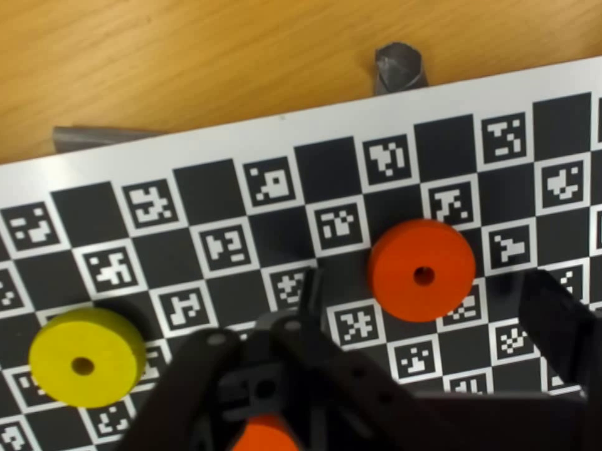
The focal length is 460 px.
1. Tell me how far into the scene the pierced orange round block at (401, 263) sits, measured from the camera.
Close to 6.0 inches.
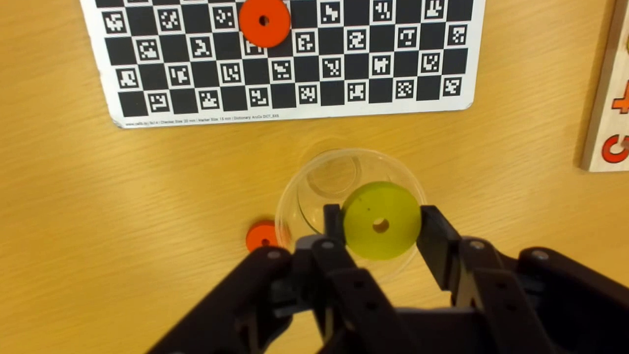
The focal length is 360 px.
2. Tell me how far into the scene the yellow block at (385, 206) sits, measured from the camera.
Close to 6.4 inches.
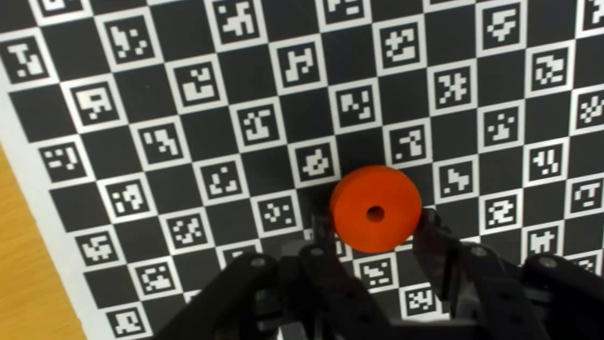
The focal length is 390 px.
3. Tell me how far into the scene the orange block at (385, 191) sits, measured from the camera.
Close to 6.1 inches.
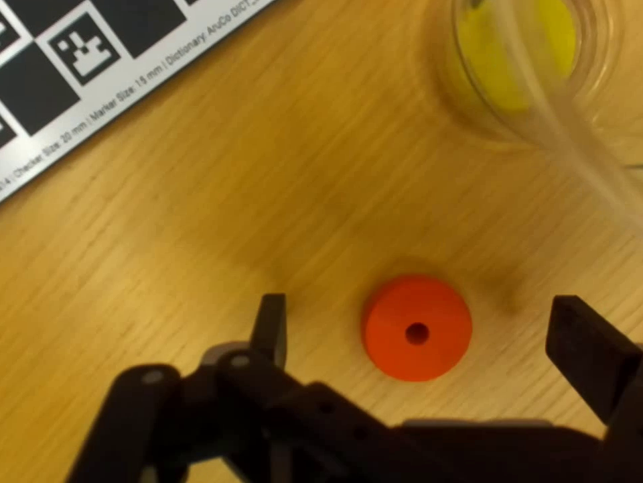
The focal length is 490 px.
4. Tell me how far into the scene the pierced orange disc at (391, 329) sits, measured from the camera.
Close to 6.4 inches.
